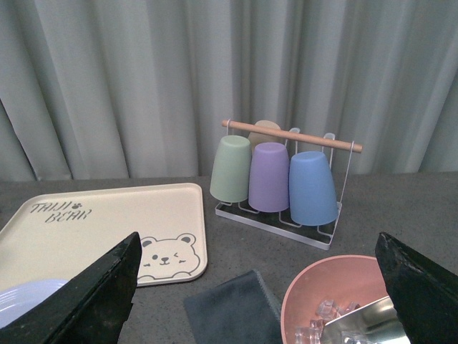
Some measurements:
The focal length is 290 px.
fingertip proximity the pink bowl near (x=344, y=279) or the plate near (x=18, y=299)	pink bowl
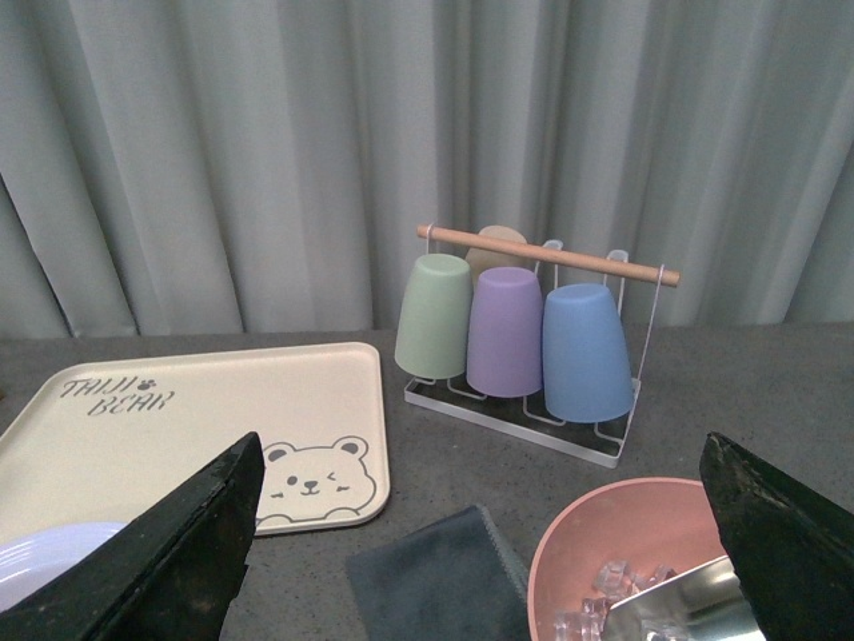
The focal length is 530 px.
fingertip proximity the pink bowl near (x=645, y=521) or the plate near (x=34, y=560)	pink bowl
